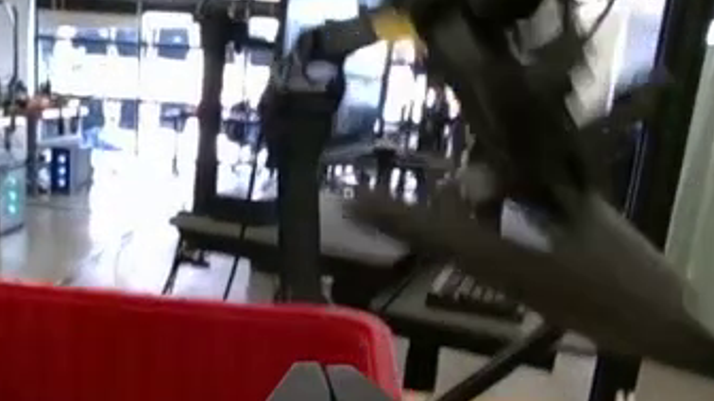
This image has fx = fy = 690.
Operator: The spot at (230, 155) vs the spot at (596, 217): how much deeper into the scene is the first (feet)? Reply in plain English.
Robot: Something like 2.8 ft.
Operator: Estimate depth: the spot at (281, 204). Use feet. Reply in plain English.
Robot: Depth: 2.6 ft.
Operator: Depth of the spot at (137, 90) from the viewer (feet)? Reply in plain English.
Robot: That's 17.1 ft.
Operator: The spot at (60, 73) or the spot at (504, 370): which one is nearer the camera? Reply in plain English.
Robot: The spot at (504, 370) is closer.
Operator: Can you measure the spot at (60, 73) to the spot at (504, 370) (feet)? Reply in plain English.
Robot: Approximately 16.8 ft.
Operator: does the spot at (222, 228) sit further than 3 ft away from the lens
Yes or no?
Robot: Yes
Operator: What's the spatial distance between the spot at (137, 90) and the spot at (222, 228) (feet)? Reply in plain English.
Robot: I get 14.0 ft.
